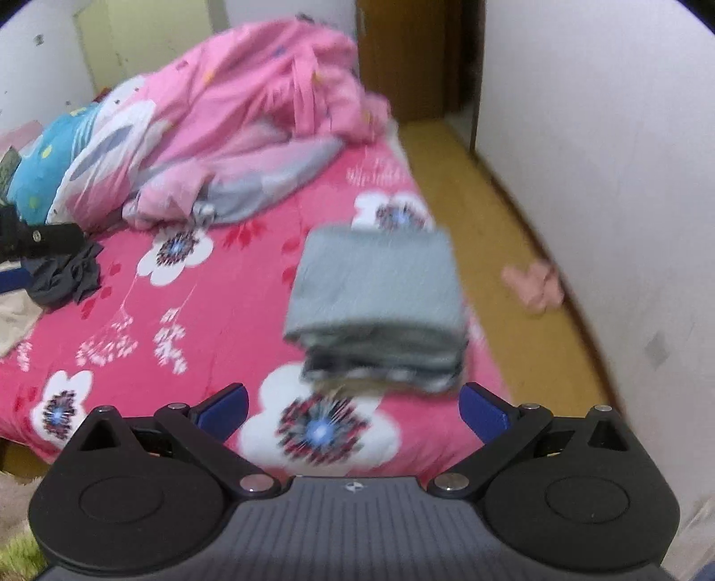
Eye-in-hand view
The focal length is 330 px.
Quick one: depth of the point at [129, 240]?
Somewhere near 0.832 meters.
How far is the point at [422, 116] beyond the point at [383, 465] as seen from the camera?
Just about 1.759 meters.
Tell me how far it is between the point at [246, 228] and the point at [609, 508].
It's about 0.854 meters.
